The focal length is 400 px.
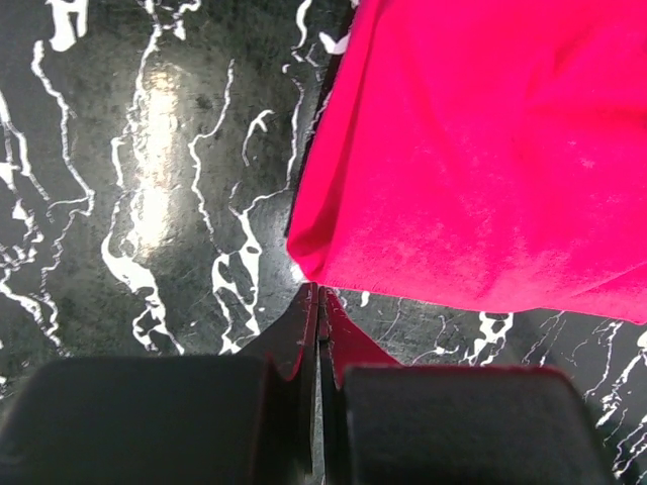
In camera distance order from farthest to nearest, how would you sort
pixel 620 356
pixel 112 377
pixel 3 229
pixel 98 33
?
pixel 620 356 → pixel 3 229 → pixel 98 33 → pixel 112 377

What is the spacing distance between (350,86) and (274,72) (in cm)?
3.6

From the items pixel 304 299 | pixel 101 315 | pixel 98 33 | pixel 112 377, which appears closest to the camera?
pixel 112 377

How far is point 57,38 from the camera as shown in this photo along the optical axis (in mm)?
157

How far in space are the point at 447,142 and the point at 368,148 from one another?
0.033 meters

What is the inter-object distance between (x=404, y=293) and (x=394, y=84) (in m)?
0.096

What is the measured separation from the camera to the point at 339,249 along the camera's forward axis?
6.93 inches

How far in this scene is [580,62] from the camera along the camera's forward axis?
15.7 centimetres

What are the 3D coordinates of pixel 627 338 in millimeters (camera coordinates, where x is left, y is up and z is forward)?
(-214, -66, 275)

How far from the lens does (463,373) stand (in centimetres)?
3.7

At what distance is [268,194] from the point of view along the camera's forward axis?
19.6 centimetres

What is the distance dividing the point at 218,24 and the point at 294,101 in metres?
0.043

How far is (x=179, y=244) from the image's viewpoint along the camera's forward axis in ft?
0.658

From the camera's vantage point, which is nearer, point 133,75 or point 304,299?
point 304,299

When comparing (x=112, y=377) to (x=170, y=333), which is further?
(x=170, y=333)

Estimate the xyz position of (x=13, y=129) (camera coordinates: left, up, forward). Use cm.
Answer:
(13.4, 5.0, 16.8)

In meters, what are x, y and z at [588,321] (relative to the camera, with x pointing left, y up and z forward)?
(-0.178, -0.051, 0.263)

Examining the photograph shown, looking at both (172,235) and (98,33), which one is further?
(172,235)

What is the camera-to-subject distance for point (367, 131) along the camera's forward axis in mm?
163

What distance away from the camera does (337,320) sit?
0.106m

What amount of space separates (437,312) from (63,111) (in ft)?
0.720

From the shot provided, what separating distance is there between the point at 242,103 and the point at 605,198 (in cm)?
17.6

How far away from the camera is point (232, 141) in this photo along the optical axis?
183 mm
